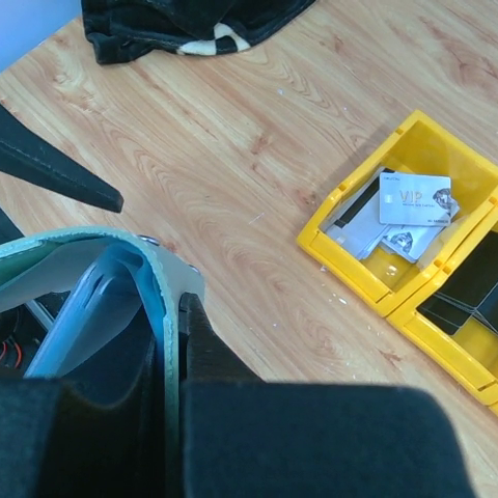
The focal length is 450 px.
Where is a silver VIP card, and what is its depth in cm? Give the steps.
Position in the image: (413, 194)
Edges: (416, 174), (416, 225)
Apparent span = 225 - 174 = 51 px
Physical span ≈ 5.4 cm
Distance = focal length * physical span / apparent span = 450 * 5.4 / 51 = 47.6 cm
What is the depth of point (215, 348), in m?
0.10
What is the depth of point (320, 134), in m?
0.55
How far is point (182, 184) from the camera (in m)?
0.53
